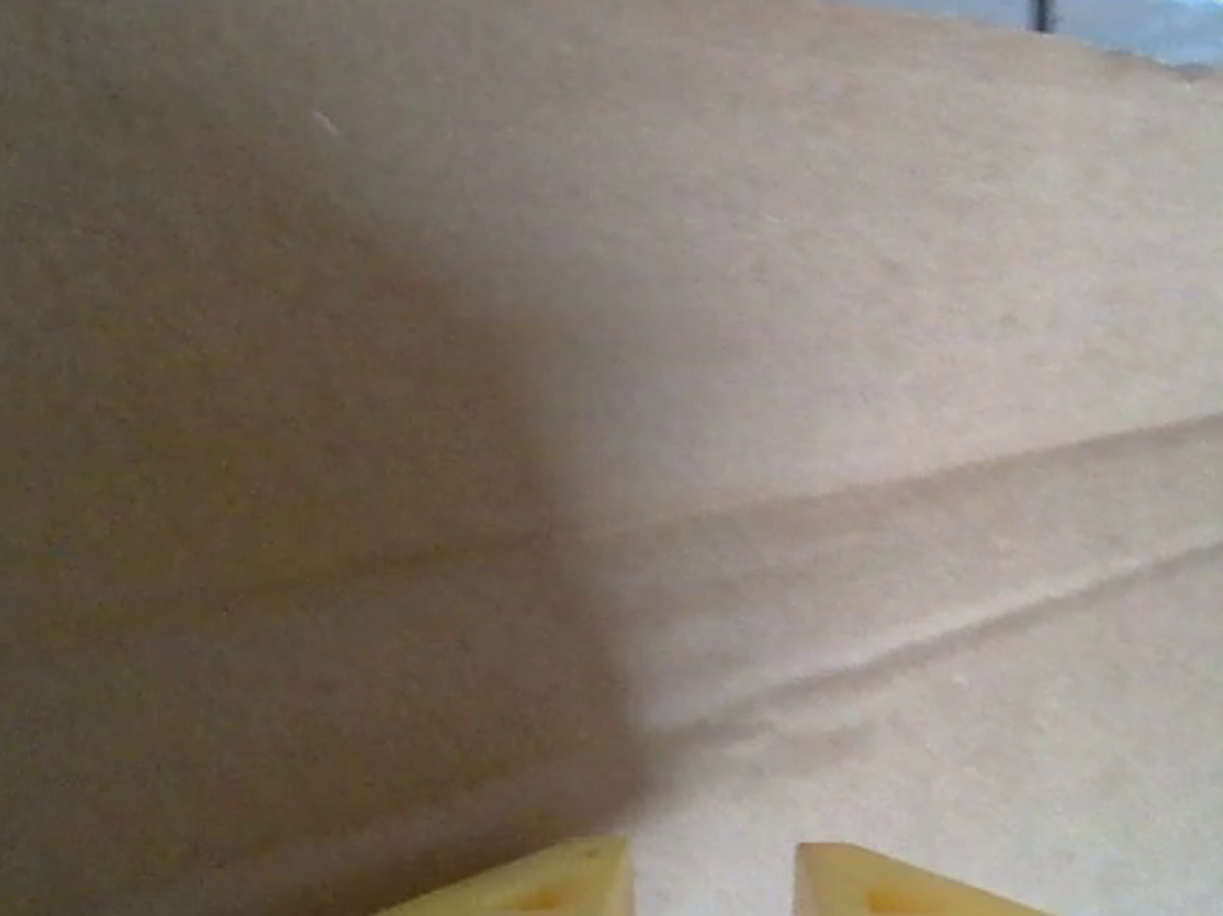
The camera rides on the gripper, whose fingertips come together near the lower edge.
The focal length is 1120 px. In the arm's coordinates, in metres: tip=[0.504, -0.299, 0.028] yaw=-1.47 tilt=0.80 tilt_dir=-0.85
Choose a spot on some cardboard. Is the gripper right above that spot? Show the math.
Cardboard: at (429, 410)
Where the gripper would land: (619, 850)
Offset right in the picture: about -0.019 m
Offset up in the picture: about 0.040 m
Picture right, in the arm's axes = (cos(yaw), sin(yaw)) = (cos(-1.47), sin(-1.47)) = (0.101, -0.995)
Picture up, in the arm's axes = (-sin(yaw), cos(yaw)) = (0.995, 0.101)
Move = offset right * picture right + offset up * picture up = -0.019 * (0.101, -0.995) + 0.040 * (0.995, 0.101) = (0.038, 0.023) m
New position = tip + move = (0.504, -0.299) + (0.038, 0.023) = (0.542, -0.276) m
Distance to move = sqrt(0.038^2 + 0.023^2) = 0.044 m
Lined up (within 0.02 m)? 0.044 >= 0.02, so no
